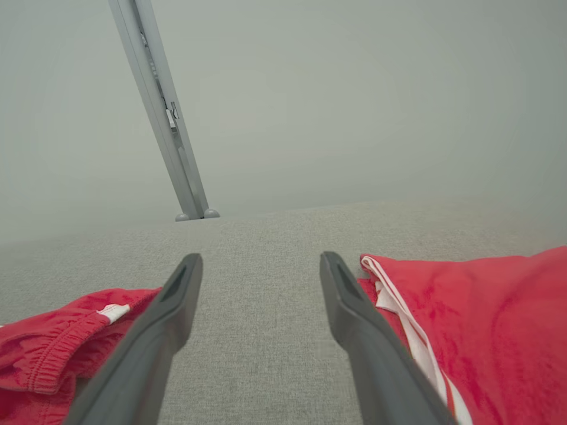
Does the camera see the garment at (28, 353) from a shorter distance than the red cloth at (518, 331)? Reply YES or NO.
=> YES.
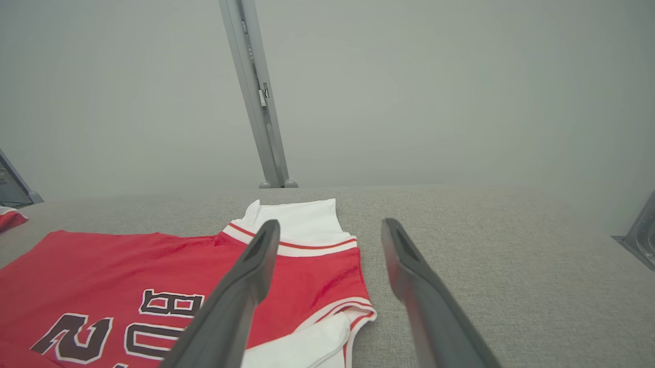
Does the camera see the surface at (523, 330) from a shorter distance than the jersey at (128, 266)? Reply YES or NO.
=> YES.
